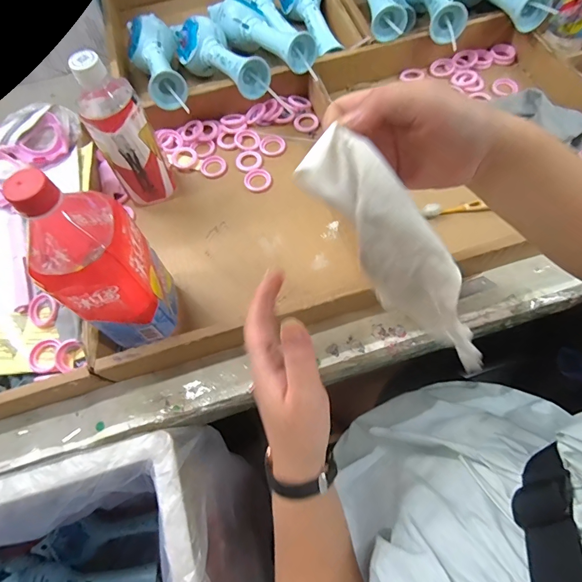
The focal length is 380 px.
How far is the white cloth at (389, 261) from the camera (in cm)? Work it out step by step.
Edge pixels: (320, 136), (480, 370)
Actual span: about 19.0 cm
Apparent span = sqrt((480 - 320)^2 + (370 - 136)^2) = 283 px
Depth = focal length * actual span / apparent span = 380 * 19.0 / 283 = 25.5 cm
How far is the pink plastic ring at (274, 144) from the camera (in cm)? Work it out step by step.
Edge pixels: (259, 146), (286, 146)
Actual span: about 4.0 cm
Apparent span = 286 - 259 = 27 px
Depth = focal length * actual span / apparent span = 380 * 4.0 / 27 = 56.3 cm
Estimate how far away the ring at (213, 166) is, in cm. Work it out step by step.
Edge pixels: (200, 166), (227, 166)
Actual span: about 3.9 cm
Apparent span = 227 - 200 = 27 px
Depth = focal length * actual span / apparent span = 380 * 3.9 / 27 = 54.9 cm
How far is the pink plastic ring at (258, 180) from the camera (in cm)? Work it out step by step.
Edge pixels: (243, 180), (272, 180)
Actual span: about 4.1 cm
Apparent span = 272 - 243 = 29 px
Depth = focal length * actual span / apparent span = 380 * 4.1 / 29 = 53.7 cm
